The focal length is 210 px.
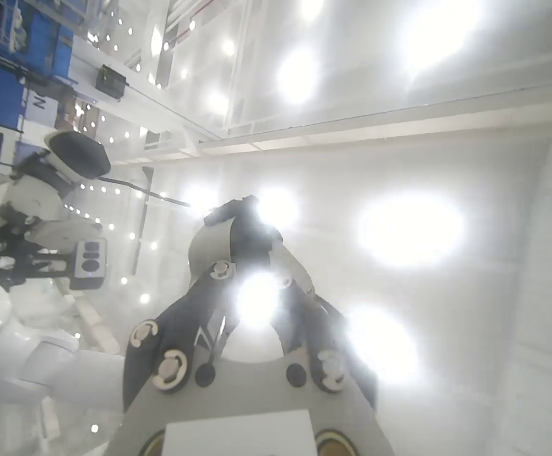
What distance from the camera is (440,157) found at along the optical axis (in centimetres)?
194.7

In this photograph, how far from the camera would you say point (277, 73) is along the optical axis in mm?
2917

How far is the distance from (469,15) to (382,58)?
613mm

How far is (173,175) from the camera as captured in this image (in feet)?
14.502

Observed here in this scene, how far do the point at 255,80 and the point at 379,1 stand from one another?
65.27 inches

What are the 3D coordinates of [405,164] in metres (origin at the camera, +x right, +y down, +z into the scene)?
(1.179, -0.591, 2.084)

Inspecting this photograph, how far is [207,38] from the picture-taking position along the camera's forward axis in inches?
154.19

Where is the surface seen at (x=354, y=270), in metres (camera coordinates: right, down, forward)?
(0.767, 0.426, 2.221)

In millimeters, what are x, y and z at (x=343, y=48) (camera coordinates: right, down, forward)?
(749, -2052, 2471)

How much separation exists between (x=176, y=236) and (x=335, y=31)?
4042mm

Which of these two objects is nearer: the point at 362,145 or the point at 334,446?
the point at 334,446

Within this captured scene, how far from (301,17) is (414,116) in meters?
2.333

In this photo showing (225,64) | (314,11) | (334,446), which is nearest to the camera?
(334,446)

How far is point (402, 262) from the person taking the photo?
6.517ft

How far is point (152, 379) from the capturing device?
0.063 meters

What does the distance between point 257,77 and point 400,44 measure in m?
1.871

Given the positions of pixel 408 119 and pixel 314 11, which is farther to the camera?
pixel 314 11

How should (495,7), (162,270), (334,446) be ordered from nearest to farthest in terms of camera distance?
(334,446) < (495,7) < (162,270)

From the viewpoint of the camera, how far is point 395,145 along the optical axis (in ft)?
6.898

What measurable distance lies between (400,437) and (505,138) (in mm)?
2451

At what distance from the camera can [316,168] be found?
8.420ft

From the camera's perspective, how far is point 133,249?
4.950 m

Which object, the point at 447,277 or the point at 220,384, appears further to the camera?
the point at 447,277
